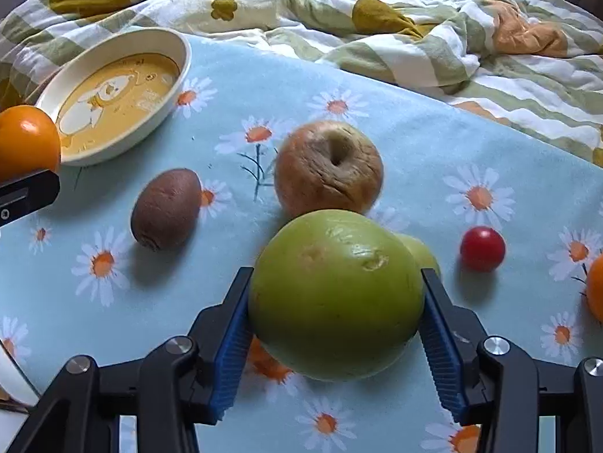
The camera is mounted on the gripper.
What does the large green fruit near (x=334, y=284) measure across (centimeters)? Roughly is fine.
Best guess: 5 cm.
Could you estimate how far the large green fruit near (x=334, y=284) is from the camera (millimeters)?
The large green fruit near (x=334, y=284) sits about 89 mm away.
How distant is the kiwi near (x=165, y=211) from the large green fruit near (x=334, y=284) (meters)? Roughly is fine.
0.17 m
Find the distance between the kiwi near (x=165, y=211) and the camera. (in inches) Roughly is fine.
Looks like 9 in.
